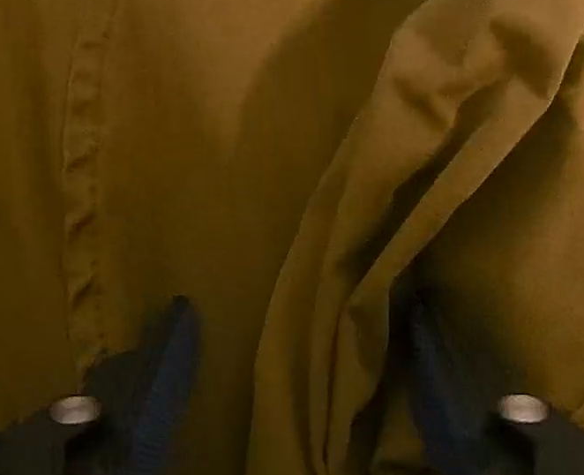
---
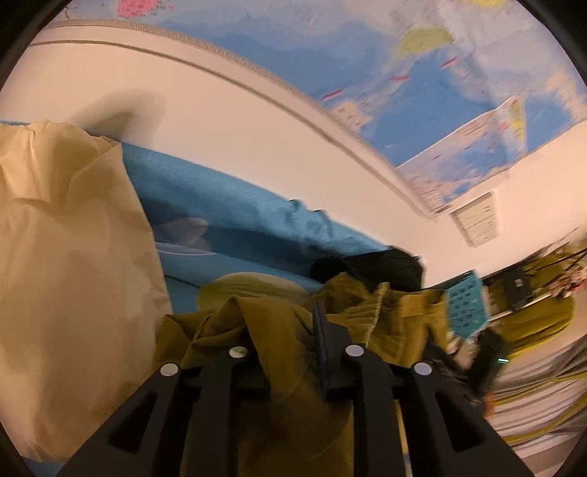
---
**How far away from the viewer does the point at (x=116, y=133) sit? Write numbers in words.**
Thirteen centimetres.

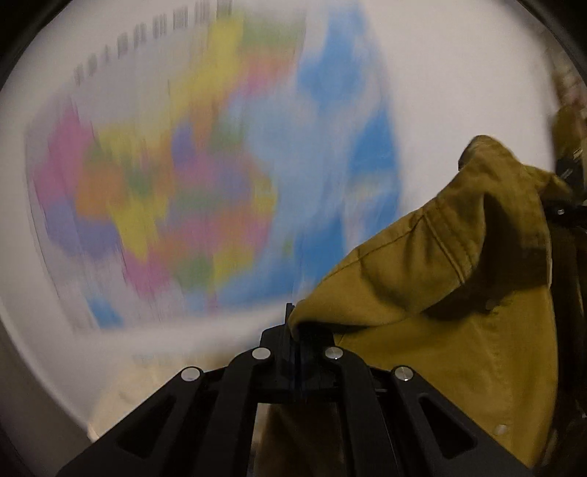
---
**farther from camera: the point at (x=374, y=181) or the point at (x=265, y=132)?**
The point at (x=374, y=181).

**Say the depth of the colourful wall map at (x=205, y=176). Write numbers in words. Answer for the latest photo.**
Thirty-two centimetres.

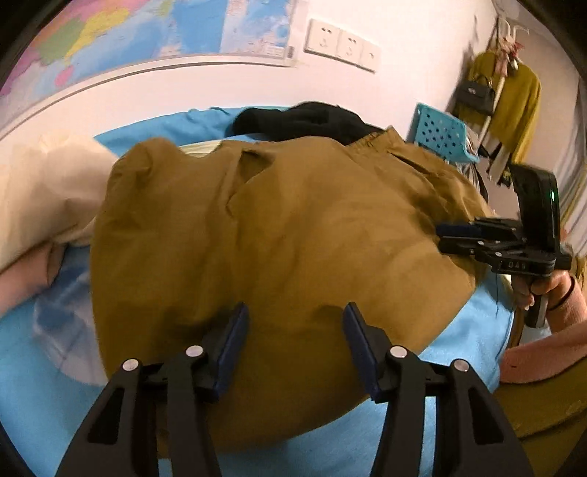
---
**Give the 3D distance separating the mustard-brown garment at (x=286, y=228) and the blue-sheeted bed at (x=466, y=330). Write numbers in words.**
Nineteen centimetres.

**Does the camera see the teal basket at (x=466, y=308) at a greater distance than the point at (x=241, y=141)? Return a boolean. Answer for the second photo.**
True

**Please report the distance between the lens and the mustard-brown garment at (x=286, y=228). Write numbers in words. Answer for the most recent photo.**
Fifteen centimetres.

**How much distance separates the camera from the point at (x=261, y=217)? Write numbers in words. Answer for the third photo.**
Thirty-six centimetres.

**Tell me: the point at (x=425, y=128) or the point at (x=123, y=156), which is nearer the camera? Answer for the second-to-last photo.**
The point at (x=123, y=156).

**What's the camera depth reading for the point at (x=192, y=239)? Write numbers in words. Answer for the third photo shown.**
Thirty-six centimetres.

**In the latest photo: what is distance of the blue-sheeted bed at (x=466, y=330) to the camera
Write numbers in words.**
Sixteen centimetres.

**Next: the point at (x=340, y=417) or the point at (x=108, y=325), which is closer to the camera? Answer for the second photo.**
The point at (x=340, y=417).

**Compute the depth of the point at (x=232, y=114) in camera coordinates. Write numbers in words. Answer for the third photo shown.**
Twenty-nine centimetres.

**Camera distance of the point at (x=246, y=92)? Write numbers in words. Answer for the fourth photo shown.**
Thirty-four centimetres.

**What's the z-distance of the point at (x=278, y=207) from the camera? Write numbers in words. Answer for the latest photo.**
Sixteen centimetres.

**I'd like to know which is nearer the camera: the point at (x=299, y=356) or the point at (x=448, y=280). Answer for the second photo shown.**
The point at (x=299, y=356).

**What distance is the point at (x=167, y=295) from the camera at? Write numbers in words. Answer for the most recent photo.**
Eleven centimetres.

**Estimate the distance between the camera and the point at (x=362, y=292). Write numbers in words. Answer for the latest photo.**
Thirteen centimetres.

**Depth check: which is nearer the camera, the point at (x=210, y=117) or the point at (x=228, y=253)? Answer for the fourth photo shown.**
The point at (x=228, y=253).

